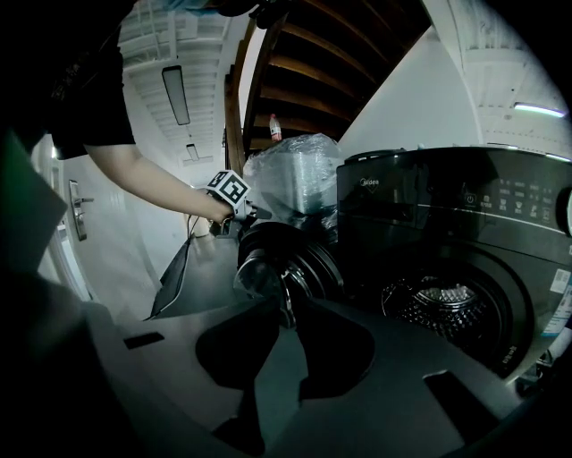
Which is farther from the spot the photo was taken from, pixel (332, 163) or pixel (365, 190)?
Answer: Pixel (332, 163) is farther.
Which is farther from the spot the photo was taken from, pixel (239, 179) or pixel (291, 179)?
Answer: Pixel (291, 179) is farther.
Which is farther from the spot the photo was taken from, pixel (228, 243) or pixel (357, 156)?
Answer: Pixel (228, 243) is farther.
